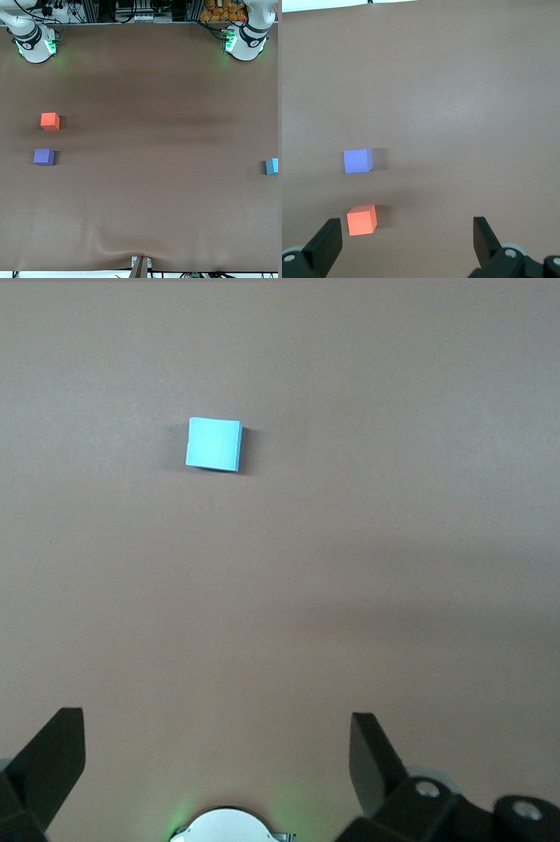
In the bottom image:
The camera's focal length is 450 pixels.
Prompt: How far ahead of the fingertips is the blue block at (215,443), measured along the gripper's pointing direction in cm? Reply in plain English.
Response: It's 39.8 centimetres.

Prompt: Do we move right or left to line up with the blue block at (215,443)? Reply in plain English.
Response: Left.

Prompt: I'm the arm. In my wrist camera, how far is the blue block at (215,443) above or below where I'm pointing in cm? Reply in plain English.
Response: 17.7 centimetres up relative to the gripper axis.

